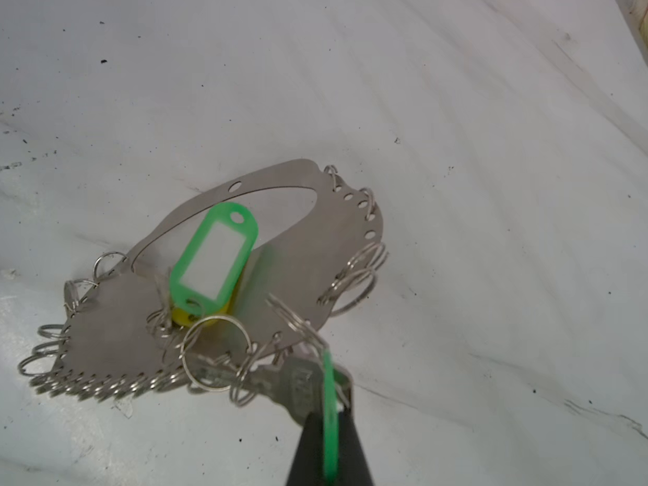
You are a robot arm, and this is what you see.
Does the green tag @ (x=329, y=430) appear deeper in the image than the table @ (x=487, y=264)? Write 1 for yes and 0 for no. 0
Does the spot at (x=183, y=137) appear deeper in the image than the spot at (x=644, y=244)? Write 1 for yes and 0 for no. 0
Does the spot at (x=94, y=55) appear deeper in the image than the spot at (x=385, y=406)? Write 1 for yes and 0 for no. 0
